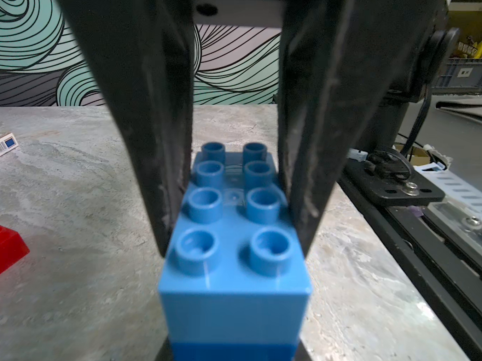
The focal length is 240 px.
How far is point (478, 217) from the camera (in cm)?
19.2
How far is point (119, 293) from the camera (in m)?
0.147
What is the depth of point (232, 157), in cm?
9.3
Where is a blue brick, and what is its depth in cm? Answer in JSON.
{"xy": [235, 287], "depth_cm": 5.0}
